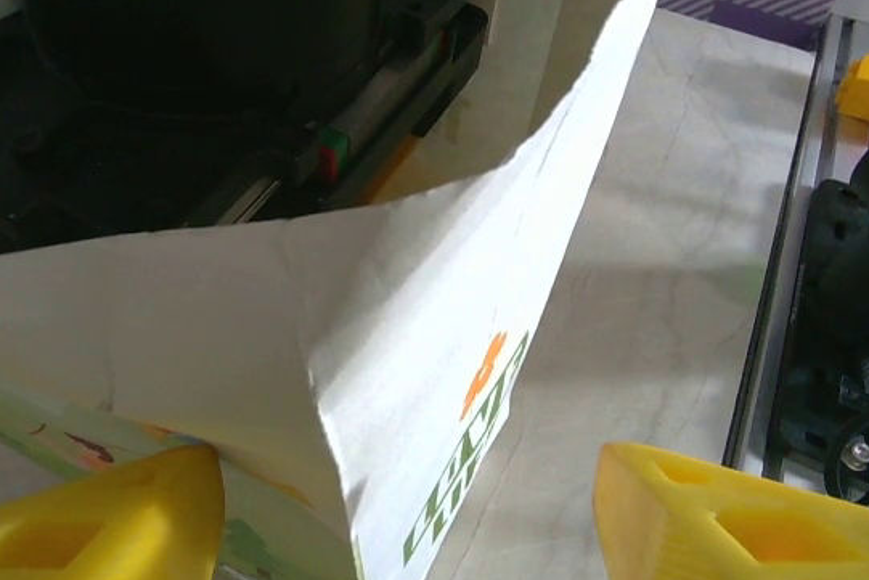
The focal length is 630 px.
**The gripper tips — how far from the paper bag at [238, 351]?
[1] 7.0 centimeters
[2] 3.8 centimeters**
[2] 3.8 centimeters

